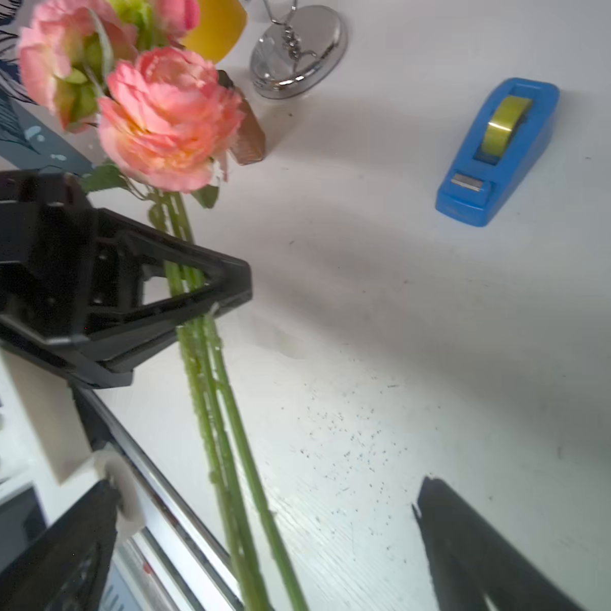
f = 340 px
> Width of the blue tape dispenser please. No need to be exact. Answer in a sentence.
The true width of the blue tape dispenser is 6 cm.
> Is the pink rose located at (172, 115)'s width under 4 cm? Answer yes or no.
no
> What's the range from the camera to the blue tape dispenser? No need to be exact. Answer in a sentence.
Measured from the camera, the blue tape dispenser is 29 cm away.
